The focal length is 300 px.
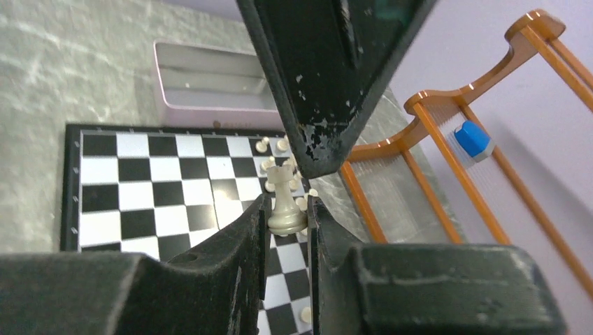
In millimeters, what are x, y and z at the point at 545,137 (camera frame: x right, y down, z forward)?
(390, -45, 480)

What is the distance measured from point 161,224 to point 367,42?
29.7 centimetres

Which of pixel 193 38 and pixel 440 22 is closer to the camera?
pixel 193 38

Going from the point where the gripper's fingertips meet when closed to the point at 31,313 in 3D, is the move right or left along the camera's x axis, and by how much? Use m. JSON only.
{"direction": "left", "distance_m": 0.021}

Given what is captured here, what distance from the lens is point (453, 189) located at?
0.605 metres

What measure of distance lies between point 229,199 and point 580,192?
1.665 ft

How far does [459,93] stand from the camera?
0.445 meters

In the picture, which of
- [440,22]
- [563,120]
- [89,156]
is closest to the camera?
[89,156]

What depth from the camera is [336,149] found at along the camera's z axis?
0.101 m

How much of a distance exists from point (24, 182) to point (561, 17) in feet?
2.402

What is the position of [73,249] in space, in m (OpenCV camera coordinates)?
(-0.204, 0.075, 0.268)

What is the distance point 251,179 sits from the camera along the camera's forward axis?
39.5 cm

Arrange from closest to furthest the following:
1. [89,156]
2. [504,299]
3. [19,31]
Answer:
[504,299]
[89,156]
[19,31]

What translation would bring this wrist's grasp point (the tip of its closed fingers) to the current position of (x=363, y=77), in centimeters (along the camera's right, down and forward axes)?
(2.4, -4.5, -5.8)

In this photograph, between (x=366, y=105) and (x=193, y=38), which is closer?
(x=366, y=105)

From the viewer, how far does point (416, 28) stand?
8.5 cm

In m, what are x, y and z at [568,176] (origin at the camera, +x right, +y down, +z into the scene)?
(0.405, 0.017, 0.456)

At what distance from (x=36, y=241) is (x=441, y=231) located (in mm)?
563

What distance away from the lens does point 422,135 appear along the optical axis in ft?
1.778

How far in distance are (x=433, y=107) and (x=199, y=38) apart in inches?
15.45

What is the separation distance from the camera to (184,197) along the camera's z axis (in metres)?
0.340

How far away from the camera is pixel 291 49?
0.280 feet

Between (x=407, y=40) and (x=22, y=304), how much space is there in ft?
0.313

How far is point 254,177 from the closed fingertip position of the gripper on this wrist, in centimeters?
25.5

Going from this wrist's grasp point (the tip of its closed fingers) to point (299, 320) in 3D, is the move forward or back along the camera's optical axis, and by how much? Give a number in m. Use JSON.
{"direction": "forward", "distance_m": 0.181}

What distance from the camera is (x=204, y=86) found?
0.457 metres

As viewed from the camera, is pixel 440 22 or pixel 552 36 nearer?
pixel 552 36
